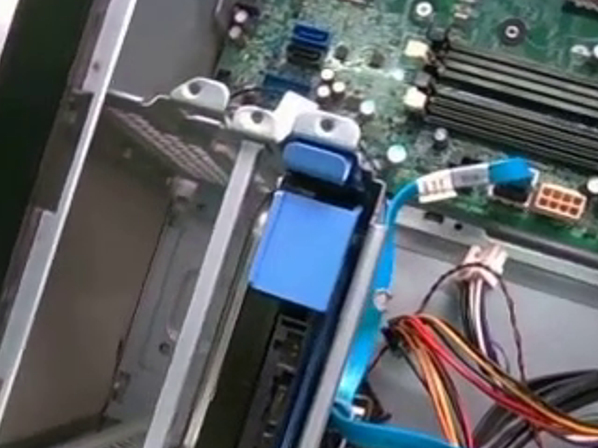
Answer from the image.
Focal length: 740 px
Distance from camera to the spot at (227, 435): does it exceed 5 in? Yes.
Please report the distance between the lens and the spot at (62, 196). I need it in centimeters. 18.7 cm from the camera.
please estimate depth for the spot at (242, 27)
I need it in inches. 13.5 in.
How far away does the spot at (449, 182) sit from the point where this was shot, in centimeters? Maybe 28.4 cm.
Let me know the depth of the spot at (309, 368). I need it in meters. About 0.192 m from the camera.
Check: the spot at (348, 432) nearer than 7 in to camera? No.
